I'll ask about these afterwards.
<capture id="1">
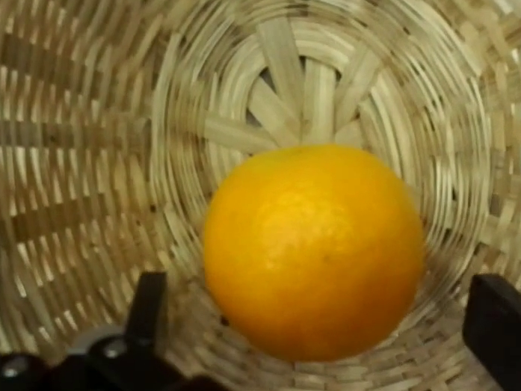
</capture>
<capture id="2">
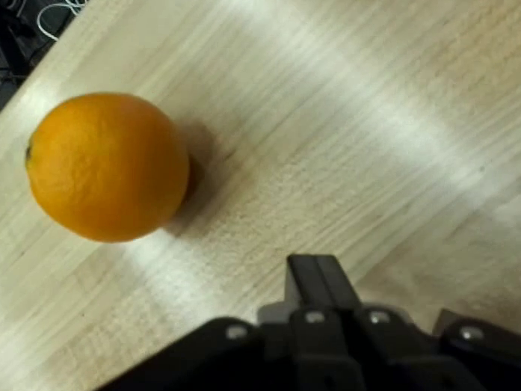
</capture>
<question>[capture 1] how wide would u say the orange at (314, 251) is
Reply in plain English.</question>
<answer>Around 5.4 cm across.</answer>
